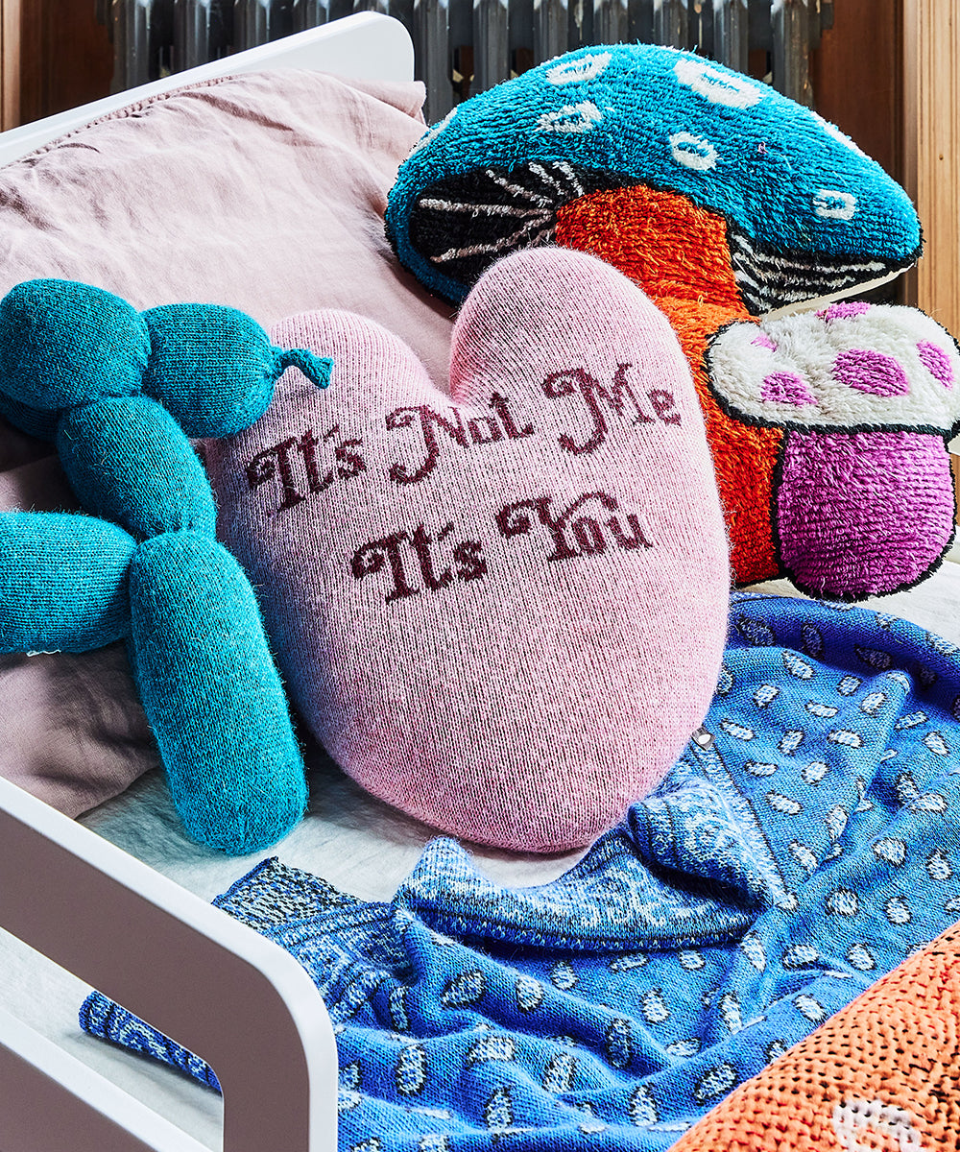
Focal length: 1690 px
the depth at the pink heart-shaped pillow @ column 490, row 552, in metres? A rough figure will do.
1.12 metres
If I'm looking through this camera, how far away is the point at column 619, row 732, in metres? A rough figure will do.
1.11 metres
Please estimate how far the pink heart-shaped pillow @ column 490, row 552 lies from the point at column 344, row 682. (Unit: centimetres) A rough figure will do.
13 centimetres
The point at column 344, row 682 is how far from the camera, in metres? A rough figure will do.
1.13 metres
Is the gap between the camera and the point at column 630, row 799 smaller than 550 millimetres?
nope
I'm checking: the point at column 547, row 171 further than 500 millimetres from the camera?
yep
